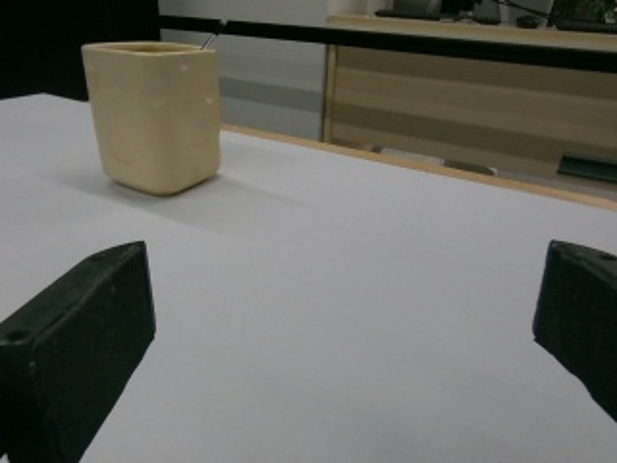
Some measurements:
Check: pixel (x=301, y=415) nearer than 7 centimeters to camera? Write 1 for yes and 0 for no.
0
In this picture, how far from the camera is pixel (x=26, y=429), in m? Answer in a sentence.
The distance between the lens and pixel (x=26, y=429) is 0.059 meters.
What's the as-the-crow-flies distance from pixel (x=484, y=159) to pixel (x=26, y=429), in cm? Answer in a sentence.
Taking depth into account, pixel (x=484, y=159) and pixel (x=26, y=429) are 150.9 centimeters apart.
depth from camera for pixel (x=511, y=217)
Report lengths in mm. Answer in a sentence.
The distance between the lens and pixel (x=511, y=217) is 345 millimeters.
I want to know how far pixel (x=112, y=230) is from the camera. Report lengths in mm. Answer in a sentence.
The estimated depth of pixel (x=112, y=230) from the camera is 291 millimeters.
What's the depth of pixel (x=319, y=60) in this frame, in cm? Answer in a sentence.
From where the picture was taken, pixel (x=319, y=60) is about 146.9 centimeters away.
